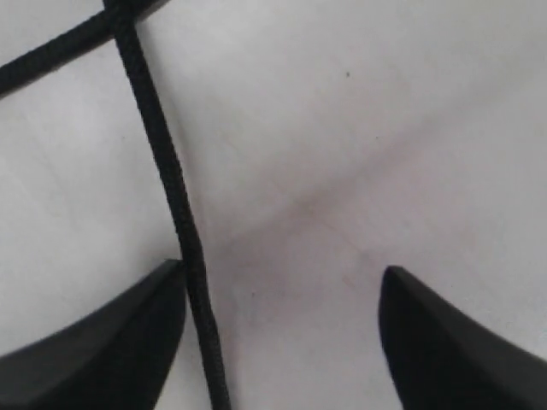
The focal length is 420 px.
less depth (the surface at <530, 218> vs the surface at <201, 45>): surface at <201, 45>
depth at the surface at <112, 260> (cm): 14
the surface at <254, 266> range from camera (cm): 15
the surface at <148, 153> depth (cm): 14
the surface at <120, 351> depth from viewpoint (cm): 8
